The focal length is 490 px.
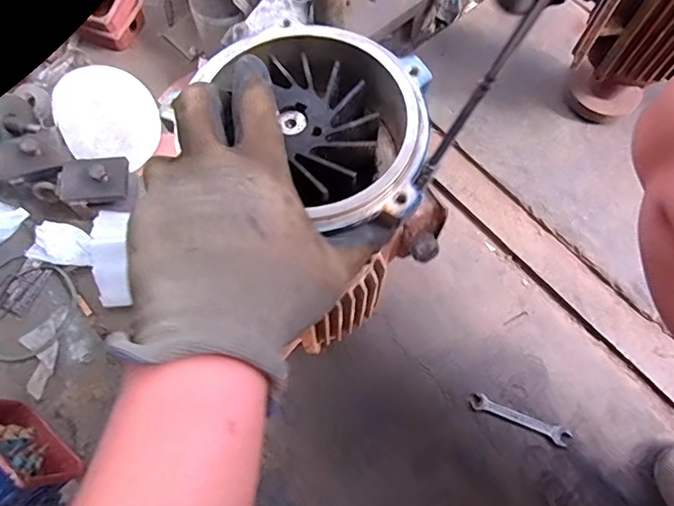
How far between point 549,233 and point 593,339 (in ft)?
0.551

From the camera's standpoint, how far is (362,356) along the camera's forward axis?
68.8cm

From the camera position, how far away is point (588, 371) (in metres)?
0.691

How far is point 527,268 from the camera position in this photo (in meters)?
0.742

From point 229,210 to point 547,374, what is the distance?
593 millimetres

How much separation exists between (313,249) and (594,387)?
0.591 meters

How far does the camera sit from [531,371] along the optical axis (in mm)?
690

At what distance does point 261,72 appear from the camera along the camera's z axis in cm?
29.3

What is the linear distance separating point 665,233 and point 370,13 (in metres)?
0.622

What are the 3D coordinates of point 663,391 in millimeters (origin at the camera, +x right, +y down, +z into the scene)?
(449, 191, 674)

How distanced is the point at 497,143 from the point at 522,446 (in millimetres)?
467

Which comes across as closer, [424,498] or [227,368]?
[227,368]

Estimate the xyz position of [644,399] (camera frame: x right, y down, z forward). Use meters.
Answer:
(0.426, 0.202, 0.679)

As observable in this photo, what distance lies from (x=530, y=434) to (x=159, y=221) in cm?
59.3

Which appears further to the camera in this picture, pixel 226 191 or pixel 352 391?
pixel 352 391

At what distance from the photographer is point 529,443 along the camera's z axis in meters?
0.655

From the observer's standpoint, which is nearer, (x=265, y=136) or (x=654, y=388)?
(x=265, y=136)

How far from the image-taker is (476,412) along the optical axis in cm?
66.7

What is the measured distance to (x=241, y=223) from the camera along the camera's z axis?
0.823ft

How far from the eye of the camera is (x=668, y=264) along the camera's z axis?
394 millimetres

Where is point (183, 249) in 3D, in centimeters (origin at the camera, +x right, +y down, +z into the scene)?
(-7.8, -0.2, 24.8)

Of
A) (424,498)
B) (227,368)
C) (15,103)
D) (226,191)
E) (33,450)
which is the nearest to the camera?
(227,368)

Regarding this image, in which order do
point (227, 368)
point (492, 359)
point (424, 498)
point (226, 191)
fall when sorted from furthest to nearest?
point (492, 359) > point (424, 498) > point (226, 191) > point (227, 368)
